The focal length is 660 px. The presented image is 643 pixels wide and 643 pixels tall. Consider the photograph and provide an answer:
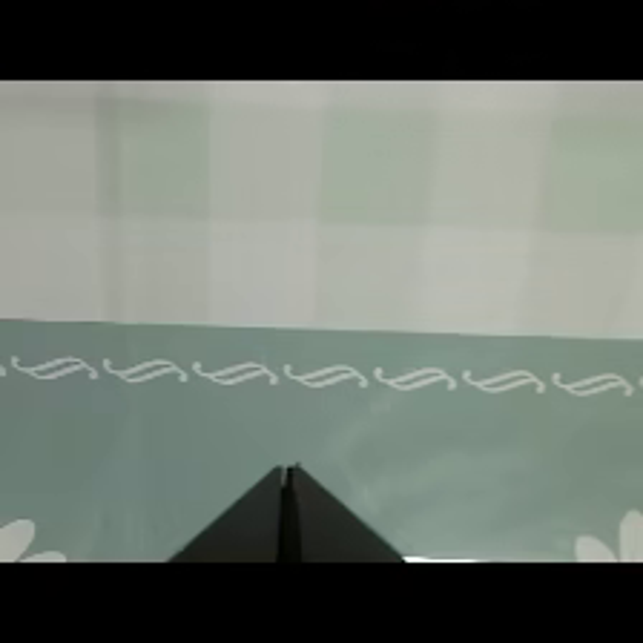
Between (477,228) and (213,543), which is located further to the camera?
(477,228)

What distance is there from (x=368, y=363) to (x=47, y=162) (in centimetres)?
14.4

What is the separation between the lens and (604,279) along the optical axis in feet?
0.845

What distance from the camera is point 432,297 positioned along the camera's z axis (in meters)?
0.259

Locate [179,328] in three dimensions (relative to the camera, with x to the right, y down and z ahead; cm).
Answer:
(-4.0, -1.1, 26.2)

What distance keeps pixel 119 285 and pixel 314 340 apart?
0.261 feet

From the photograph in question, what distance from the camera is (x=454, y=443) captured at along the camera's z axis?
0.280 m

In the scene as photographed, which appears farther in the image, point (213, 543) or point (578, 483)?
point (578, 483)

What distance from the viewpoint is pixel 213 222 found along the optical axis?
0.815ft

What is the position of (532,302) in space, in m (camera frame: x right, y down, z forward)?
(0.100, -0.022, 0.260)

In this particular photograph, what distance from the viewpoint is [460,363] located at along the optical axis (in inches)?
10.55

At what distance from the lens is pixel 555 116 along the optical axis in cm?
24.1

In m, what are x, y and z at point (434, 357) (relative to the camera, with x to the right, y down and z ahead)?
(0.063, 0.000, 0.267)

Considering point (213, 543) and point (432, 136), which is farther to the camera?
point (432, 136)

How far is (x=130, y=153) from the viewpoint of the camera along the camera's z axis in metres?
0.239

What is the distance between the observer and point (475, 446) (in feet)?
0.920

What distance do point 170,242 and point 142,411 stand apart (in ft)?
0.235

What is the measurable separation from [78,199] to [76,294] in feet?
0.120

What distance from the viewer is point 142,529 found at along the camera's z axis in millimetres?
290

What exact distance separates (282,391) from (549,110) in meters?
0.146

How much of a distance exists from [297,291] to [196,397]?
0.061m
